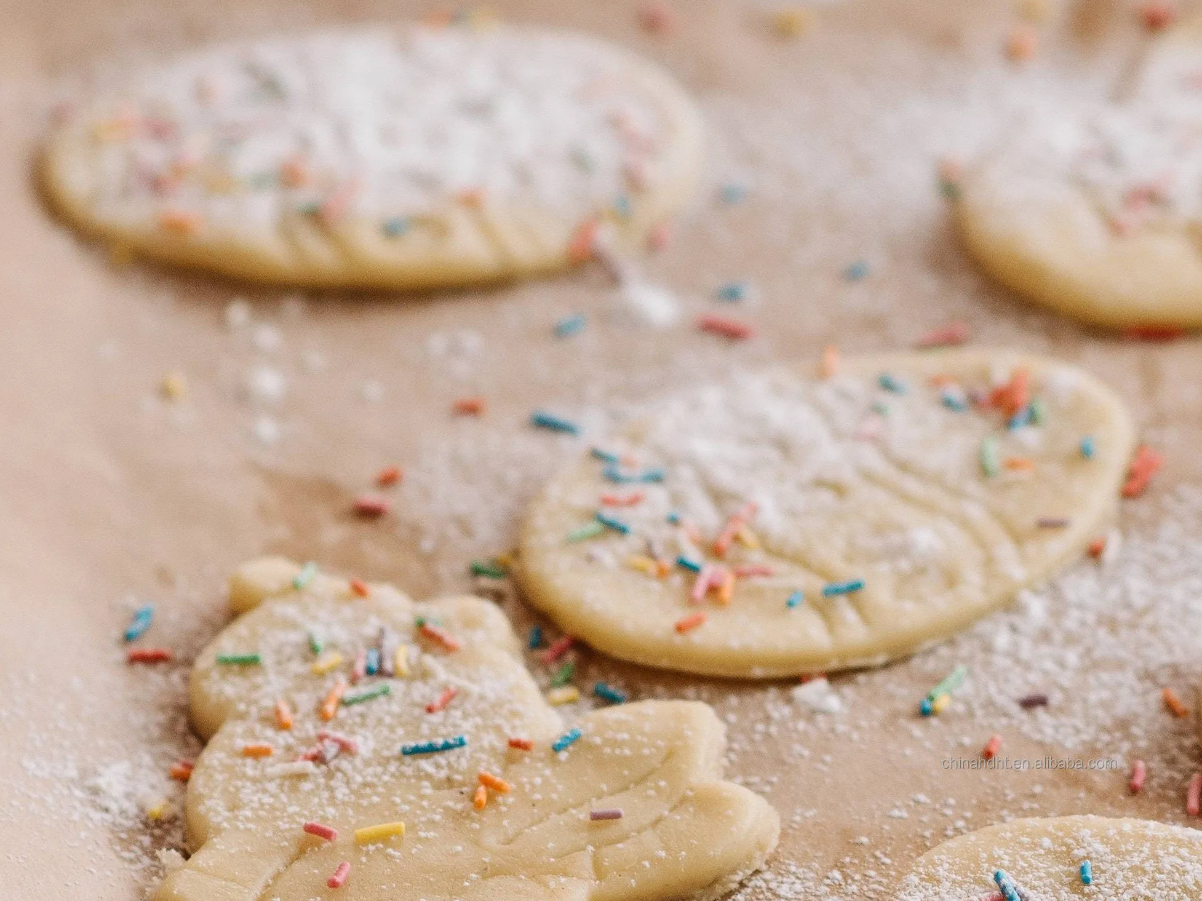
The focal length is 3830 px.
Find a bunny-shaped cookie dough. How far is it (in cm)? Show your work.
Position in the image: (424, 815)
Edge pixels: (188, 802), (777, 833)
Size in pixels = sqrt((777 - 188)**2 + (833 - 802)**2) = 590 px
Real size ~ 6.4 cm
Distance from the camera = focal length * real size / size in pixels = 3830 * 6.4 / 590 = 41.5 cm
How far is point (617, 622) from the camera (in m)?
0.445
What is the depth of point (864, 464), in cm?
46.9
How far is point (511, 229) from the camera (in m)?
0.511
